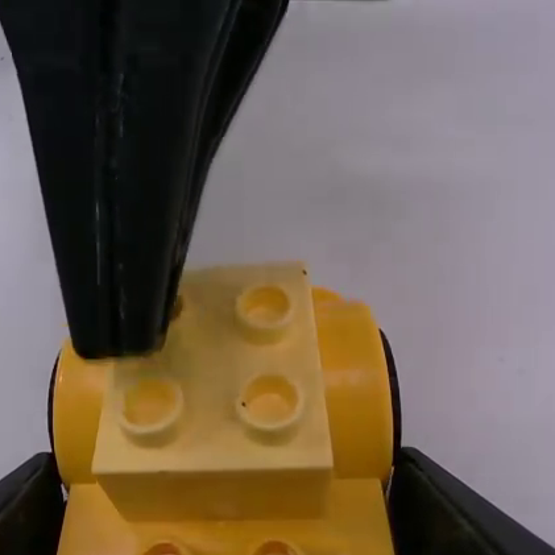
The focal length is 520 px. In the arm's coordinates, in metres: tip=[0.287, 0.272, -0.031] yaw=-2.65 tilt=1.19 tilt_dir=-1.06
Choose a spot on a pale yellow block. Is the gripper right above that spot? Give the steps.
Pale yellow block: at (215, 430)
Spot straight below the gripper: (228, 480)
Gap right in the image ~ -0.001 m
Gap up in the image ~ -0.003 m
Image right, in the arm's axes = (cos(yaw), sin(yaw)) = (cos(-2.65), sin(-2.65)) = (-0.882, -0.472)
Image up, in the arm's axes = (-sin(yaw), cos(yaw)) = (0.472, -0.882)
Move = gap right * image right + gap up * image up = -0.001 * (-0.882, -0.472) + (-0.003) * (0.472, -0.882) = (-0.001, 0.003) m
Target = tip + move = (0.287, 0.272) + (-0.001, 0.003) = (0.286, 0.275) m
Length of the move = sqrt((-0.001)**2 + 0.003**2) = 0.003 m
Lined up (within 0.02 m)? 0.003 < 0.02, so yes
